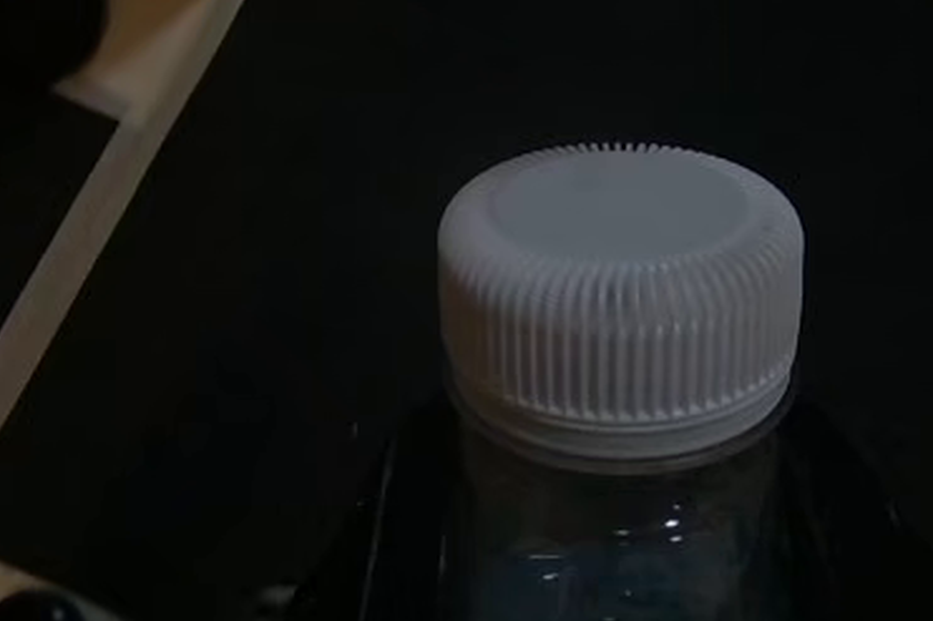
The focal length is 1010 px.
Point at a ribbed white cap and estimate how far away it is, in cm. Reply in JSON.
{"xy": [619, 295], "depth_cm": 6.7}
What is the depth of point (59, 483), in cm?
53.8
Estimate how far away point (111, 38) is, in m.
0.572
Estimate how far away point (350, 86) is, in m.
0.570
